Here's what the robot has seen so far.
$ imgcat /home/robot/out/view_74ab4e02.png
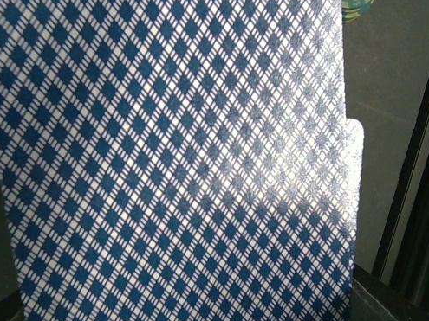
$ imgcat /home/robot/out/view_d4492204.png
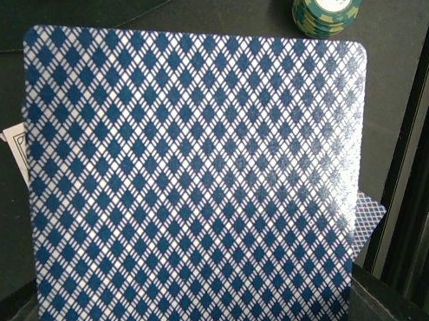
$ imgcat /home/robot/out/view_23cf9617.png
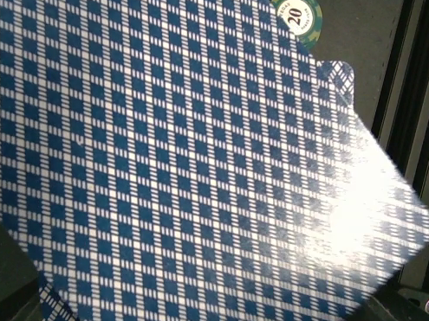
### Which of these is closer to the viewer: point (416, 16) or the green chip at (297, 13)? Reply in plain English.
That would be the green chip at (297, 13).

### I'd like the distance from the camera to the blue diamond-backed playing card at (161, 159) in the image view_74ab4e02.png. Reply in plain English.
65mm or so.

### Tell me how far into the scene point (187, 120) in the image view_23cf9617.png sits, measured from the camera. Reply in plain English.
It's roughly 60mm from the lens.

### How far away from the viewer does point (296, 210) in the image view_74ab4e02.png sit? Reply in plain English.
Maybe 72mm.

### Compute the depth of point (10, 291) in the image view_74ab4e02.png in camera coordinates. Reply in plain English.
It's about 227mm away.

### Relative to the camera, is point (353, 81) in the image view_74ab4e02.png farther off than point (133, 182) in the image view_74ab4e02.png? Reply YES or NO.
YES.

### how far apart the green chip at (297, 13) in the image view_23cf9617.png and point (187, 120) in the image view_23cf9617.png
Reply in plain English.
Looks like 207mm.

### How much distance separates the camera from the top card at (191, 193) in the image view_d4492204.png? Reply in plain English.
Estimated at 65mm.

